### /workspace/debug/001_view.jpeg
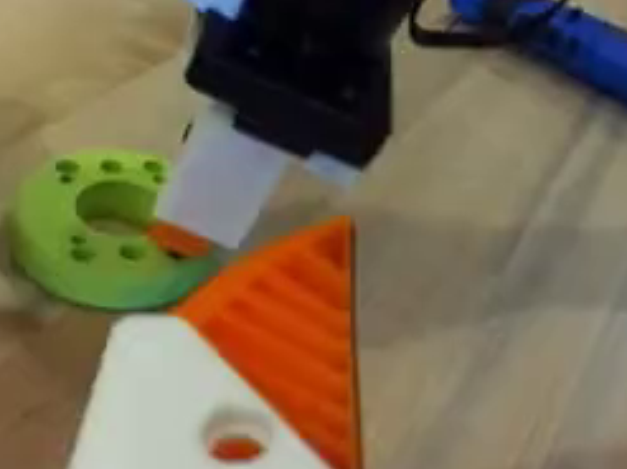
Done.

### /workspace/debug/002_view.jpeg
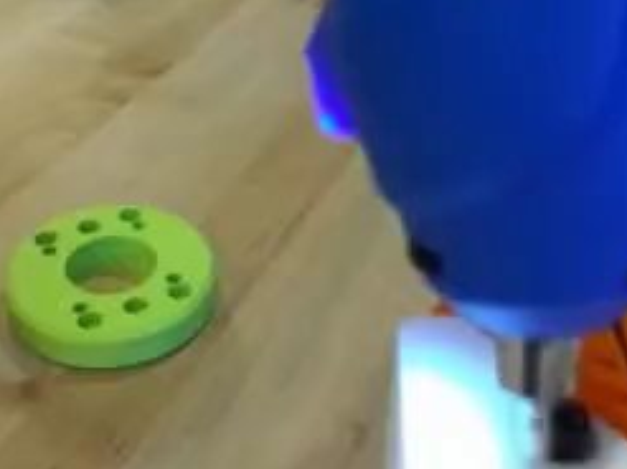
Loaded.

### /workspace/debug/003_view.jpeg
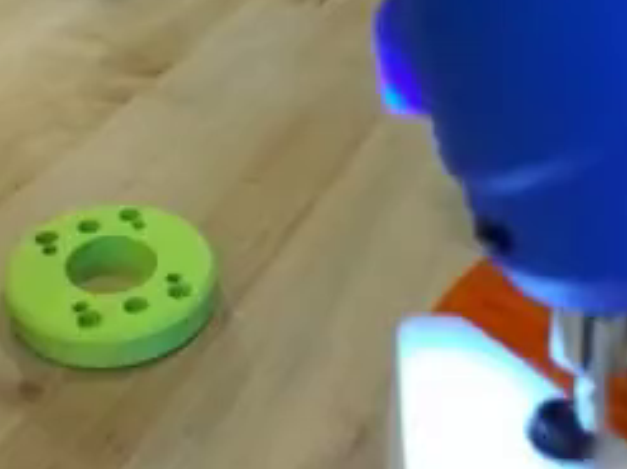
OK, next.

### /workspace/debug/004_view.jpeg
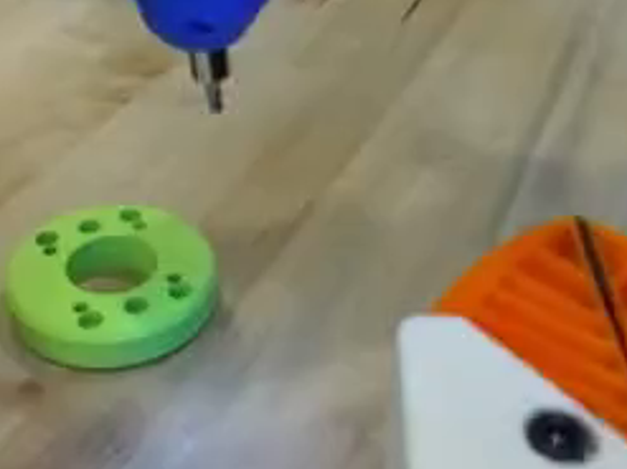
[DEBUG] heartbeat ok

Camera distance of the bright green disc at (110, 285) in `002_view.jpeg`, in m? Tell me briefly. Approximately 0.410 meters.
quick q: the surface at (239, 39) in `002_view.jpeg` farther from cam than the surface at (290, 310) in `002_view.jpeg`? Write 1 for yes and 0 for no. 1
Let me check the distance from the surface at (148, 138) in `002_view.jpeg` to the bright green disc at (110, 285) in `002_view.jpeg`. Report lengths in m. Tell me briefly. roughly 0.128 meters
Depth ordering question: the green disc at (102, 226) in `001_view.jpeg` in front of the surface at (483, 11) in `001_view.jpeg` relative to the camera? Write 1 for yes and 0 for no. 1
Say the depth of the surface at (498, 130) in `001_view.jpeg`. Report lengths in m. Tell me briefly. 0.565 meters or so.
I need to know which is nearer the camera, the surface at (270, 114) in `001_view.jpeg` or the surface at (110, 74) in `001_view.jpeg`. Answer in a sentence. I'd say the surface at (270, 114) in `001_view.jpeg`.
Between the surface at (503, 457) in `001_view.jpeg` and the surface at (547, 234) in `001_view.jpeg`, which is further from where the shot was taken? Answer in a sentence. That's the surface at (547, 234) in `001_view.jpeg`.
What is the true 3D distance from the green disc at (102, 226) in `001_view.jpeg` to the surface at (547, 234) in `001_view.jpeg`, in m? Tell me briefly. Best guess: 0.233 meters.
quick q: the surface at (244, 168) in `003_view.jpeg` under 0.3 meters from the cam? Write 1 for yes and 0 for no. 0
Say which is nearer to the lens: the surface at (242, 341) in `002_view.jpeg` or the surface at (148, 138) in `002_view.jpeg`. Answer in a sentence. The surface at (242, 341) in `002_view.jpeg` is nearer the lens.
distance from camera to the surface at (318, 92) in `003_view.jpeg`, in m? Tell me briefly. 0.560 meters or so.
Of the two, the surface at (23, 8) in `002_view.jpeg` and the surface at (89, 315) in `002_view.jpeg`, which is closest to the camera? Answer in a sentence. The closer one is the surface at (89, 315) in `002_view.jpeg`.
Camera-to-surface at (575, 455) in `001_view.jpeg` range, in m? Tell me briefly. About 0.373 meters.
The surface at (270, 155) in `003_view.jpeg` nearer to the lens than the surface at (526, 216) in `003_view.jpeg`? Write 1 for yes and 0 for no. 0
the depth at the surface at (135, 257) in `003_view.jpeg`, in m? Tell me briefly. 0.413 meters from the camera.
